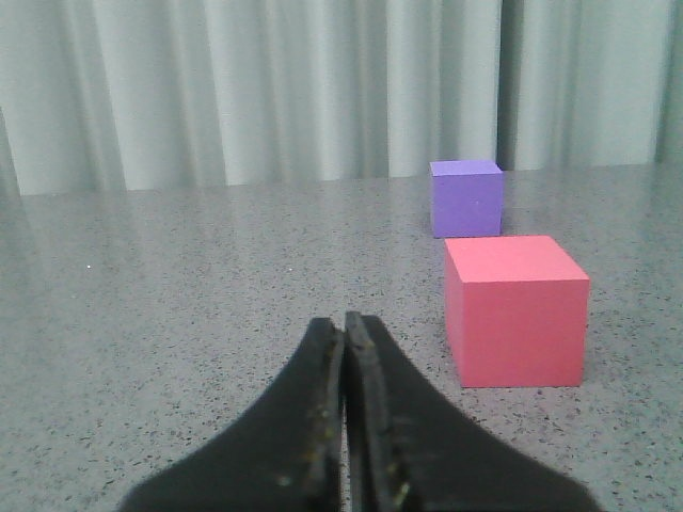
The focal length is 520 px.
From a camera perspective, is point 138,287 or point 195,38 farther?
point 195,38

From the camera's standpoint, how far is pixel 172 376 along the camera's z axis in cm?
29.9

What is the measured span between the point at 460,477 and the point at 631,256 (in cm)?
41.7

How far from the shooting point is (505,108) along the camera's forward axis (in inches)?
28.29

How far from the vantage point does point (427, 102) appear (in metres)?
0.708

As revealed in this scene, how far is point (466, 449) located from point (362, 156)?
68.8 cm

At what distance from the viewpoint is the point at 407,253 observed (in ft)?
1.485

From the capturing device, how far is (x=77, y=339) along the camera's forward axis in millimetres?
346

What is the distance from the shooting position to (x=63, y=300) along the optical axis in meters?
0.408

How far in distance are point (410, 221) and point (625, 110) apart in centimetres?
37.7

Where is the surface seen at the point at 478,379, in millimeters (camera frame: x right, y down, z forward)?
(70, 76, 270)

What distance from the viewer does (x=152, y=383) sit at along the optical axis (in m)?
0.293

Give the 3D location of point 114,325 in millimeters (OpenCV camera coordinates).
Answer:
(-157, 64, 362)

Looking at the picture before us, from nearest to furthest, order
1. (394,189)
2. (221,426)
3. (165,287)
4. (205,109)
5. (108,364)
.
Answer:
(221,426) < (108,364) < (165,287) < (394,189) < (205,109)

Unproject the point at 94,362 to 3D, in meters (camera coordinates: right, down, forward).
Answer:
(-0.150, 0.079, 0.319)

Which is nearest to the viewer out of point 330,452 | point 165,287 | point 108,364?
point 330,452

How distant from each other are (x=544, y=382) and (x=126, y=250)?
1.307ft

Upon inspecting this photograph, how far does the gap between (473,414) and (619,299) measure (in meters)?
0.164

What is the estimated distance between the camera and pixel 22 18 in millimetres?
675

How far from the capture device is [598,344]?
303 mm

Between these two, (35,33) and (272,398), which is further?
(35,33)

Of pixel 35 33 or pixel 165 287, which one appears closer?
pixel 165 287

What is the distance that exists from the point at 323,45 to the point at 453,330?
480mm
